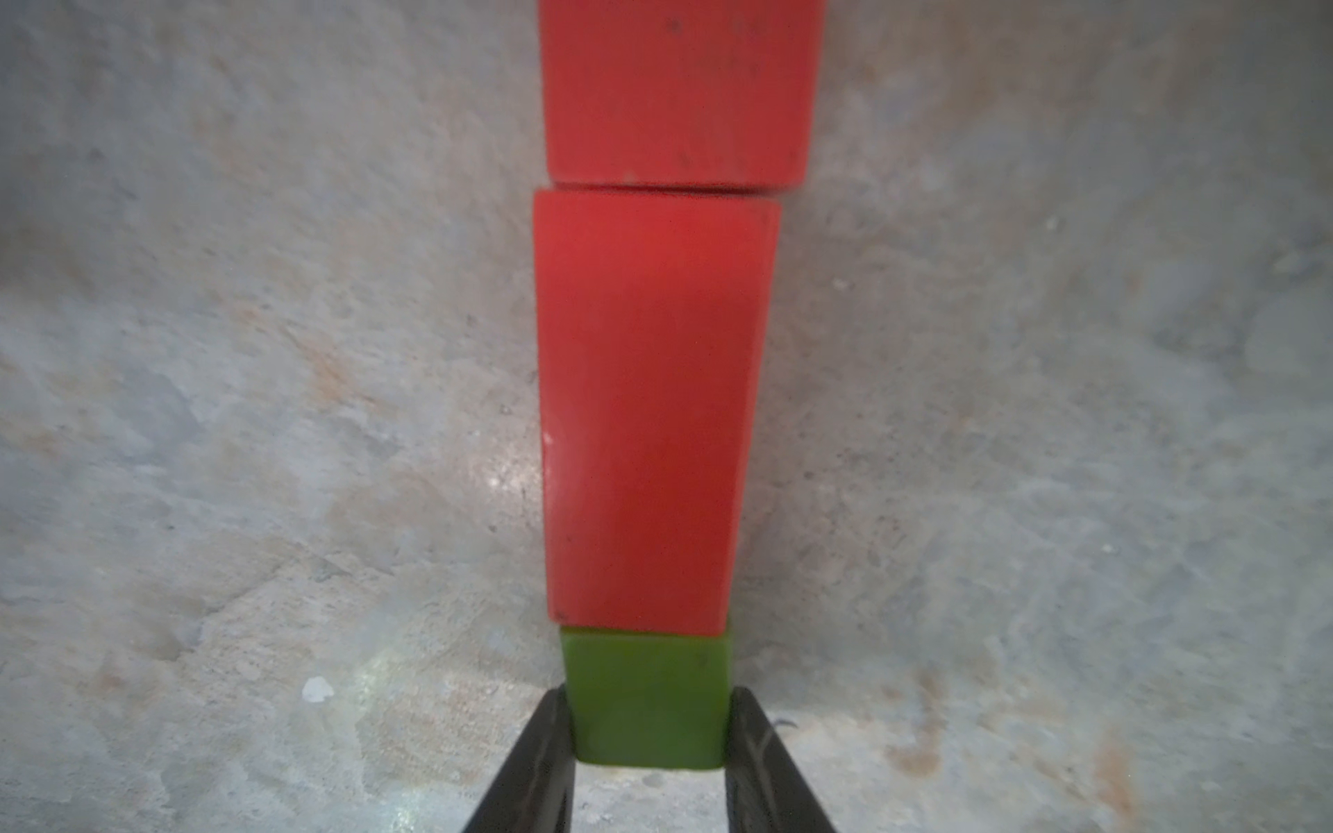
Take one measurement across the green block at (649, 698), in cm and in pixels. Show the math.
Actual size ~ 2.9 cm
Endpoints: (567, 696), (730, 701)
Size in the image = sqrt((730 - 567)**2 + (701 - 696)**2) = 163 px
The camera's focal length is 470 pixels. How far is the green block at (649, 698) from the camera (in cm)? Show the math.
Depth = focal length * actual size / size in the image = 470 * 2.9 / 163 = 8.4 cm
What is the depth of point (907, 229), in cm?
6.8
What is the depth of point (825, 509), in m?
0.084
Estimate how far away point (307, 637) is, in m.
0.107
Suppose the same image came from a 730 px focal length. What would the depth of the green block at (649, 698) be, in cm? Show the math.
Depth = focal length * actual size / size in the image = 730 * 2.9 / 163 = 13.0 cm
